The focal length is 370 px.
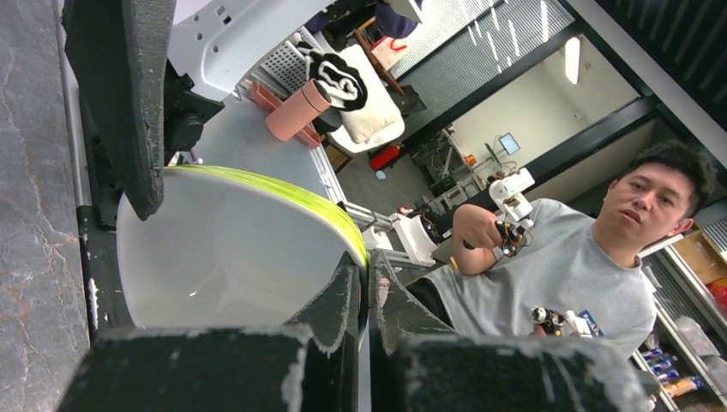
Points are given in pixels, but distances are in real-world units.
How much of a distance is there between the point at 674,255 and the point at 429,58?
2.986 meters

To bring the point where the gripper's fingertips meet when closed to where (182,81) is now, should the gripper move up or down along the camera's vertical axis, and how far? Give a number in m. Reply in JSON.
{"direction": "up", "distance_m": 0.131}

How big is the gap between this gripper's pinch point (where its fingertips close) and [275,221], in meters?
0.039

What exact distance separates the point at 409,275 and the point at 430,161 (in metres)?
3.430

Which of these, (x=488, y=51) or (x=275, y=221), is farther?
(x=488, y=51)

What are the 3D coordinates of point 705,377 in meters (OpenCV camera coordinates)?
(2.411, 1.222, 2.642)

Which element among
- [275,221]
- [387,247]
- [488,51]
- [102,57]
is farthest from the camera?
[488,51]

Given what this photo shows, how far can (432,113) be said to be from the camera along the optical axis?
162.17 inches

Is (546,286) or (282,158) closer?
(282,158)

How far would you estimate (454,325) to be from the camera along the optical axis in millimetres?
1046

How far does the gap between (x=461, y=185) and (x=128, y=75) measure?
4239mm

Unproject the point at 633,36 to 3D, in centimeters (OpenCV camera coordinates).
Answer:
(234.5, -151.0, 324.9)

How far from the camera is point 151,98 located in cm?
10.7

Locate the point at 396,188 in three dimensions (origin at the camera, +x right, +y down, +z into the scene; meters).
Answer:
(0.316, -0.217, 4.351)

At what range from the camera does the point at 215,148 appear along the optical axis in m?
0.584

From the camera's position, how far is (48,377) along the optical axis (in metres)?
0.265

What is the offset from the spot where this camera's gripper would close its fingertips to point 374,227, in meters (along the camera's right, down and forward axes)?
(0.014, 0.033, 0.808)

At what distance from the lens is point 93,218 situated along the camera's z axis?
1.170ft

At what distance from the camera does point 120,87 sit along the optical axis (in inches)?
4.14

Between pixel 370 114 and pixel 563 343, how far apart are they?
1.985 m

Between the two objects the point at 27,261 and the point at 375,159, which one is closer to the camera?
the point at 27,261

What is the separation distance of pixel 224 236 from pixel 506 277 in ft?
3.322

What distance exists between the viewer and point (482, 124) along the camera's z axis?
3991 millimetres

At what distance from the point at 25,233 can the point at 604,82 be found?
4.296 metres

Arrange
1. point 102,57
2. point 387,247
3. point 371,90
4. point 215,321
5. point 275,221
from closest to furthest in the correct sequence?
point 102,57, point 275,221, point 215,321, point 387,247, point 371,90

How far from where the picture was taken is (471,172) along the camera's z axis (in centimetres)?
413.4

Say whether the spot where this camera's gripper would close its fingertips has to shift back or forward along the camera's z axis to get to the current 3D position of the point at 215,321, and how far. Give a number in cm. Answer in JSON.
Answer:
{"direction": "forward", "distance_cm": 3.2}
